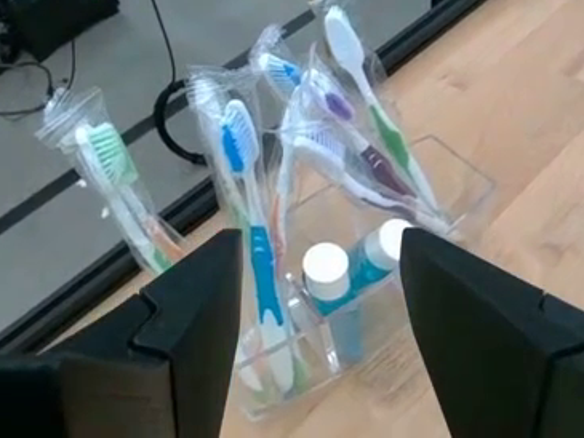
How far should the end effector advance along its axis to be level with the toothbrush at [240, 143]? 106 mm
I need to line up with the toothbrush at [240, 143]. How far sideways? 23 mm to the left
